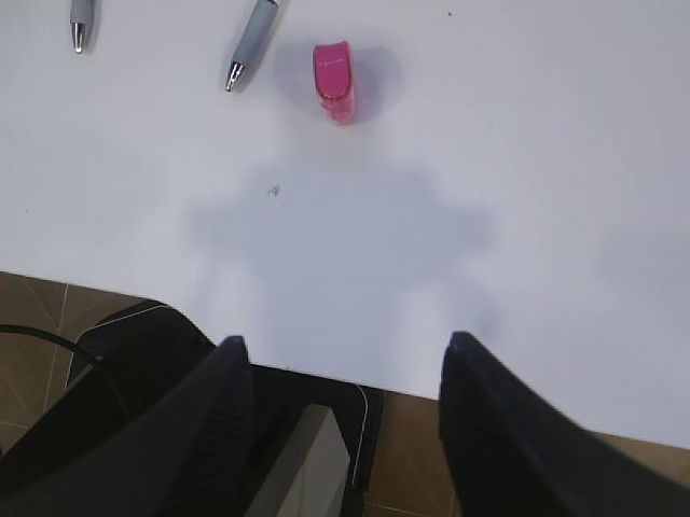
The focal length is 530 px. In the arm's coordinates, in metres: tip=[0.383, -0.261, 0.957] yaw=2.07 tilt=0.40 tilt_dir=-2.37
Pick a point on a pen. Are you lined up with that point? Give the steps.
Pen: pixel (245, 45)
Where the gripper would land: (371, 272)
Gap right in the picture ≈ -0.070 m
Gap up in the picture ≈ 0.127 m
Picture right, in the arm's axes = (cos(yaw), sin(yaw)) = (cos(2.07), sin(2.07)) = (-0.479, 0.878)
Picture up, in the arm's axes = (-sin(yaw), cos(yaw)) = (-0.878, -0.479)
Move = gap right × picture right + gap up × picture up = -0.070 × (-0.479, 0.878) + 0.127 × (-0.878, -0.479) = (-0.078, -0.122) m
Goal = tip + move = (0.383, -0.261) + (-0.078, -0.122) = (0.305, -0.383) m
Distance to move = √((-0.078)² + (-0.122)²) = 0.145 m
Lined up (within 0.02 m)? 0.145 ≥ 0.02, so no
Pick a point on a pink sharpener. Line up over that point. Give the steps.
Pink sharpener: pixel (334, 75)
Where the gripper would land: (371, 272)
Gap right in the picture ≈ -0.017 m
Gap up in the picture ≈ 0.101 m
Picture right, in the arm's axes = (cos(yaw), sin(yaw)) = (cos(2.07), sin(2.07)) = (-0.479, 0.878)
Picture up, in the arm's axes = (-sin(yaw), cos(yaw)) = (-0.878, -0.479)
Move = gap right × picture right + gap up × picture up = -0.017 × (-0.479, 0.878) + 0.101 × (-0.878, -0.479) = (-0.081, -0.063) m
Goal = tip + move = (0.383, -0.261) + (-0.081, -0.063) = (0.302, -0.324) m
Distance to move = √((-0.081)² + (-0.063)²) = 0.103 m
Lined up already (within 0.02 m)? 0.103 ≥ 0.02, so no
